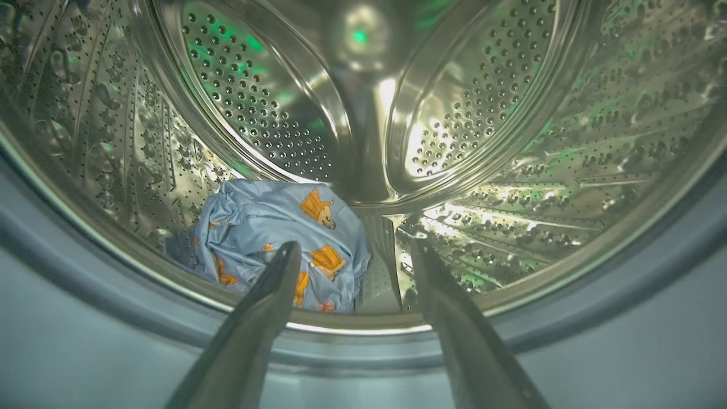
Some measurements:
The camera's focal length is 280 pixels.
distance from camera to the clothes at 255,226 (meters)? Digits only.
Answer: 0.247
Estimate the distance from the camera to the spot at pixel 278,221. Use meters. Digits only.
Answer: 0.249
Can you estimate how far the clothes at 255,226 is from the spot at pixel 278,221 (meters)? Digits only.
Answer: 0.020
